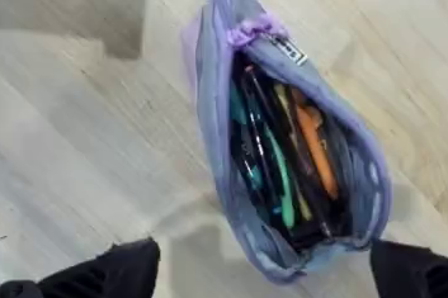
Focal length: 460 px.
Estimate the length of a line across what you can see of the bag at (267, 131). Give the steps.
Physical size ≈ 9.6 cm
Edge pixels: (207, 158), (342, 99)
Apparent size = √((342 − 207)² + (158 − 99)²) = 147 px
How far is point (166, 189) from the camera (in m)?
0.387
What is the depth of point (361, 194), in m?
0.324
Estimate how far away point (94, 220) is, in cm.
38.5
